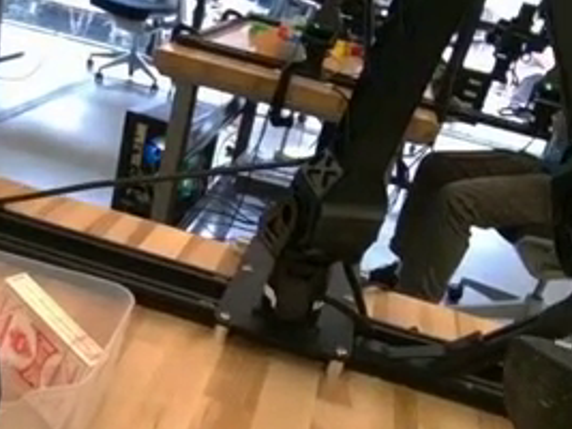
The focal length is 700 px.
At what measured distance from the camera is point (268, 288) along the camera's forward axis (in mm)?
660

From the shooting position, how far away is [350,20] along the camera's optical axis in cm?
202.1

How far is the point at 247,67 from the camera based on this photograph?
1913 mm

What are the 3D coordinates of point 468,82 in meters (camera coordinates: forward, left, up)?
(2.216, -0.543, 0.398)

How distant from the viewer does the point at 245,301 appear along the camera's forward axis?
25.66 inches

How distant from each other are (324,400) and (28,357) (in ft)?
0.822

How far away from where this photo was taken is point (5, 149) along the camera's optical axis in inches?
127.86

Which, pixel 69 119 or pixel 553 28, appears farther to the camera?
pixel 69 119

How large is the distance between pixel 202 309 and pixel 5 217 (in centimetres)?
24.1

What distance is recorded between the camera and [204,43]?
2.035 m

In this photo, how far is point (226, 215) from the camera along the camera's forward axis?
2.743 m

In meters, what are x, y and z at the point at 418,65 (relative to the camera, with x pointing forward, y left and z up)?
(0.518, -0.093, 0.106)

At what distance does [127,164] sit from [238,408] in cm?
213.0

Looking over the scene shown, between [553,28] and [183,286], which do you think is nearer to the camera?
[553,28]

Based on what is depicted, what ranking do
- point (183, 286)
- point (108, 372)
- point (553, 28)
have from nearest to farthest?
point (553, 28) → point (108, 372) → point (183, 286)

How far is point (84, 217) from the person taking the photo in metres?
0.786

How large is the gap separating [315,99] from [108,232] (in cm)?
117.0

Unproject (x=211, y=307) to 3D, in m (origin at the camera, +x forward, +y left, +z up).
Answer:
(0.641, 0.071, -0.087)

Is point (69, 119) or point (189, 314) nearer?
point (189, 314)

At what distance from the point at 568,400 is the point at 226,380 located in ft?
1.635

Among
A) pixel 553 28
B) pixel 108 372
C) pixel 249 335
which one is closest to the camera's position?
pixel 553 28

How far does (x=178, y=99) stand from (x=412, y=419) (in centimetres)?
149.8

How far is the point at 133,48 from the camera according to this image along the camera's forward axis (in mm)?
4739
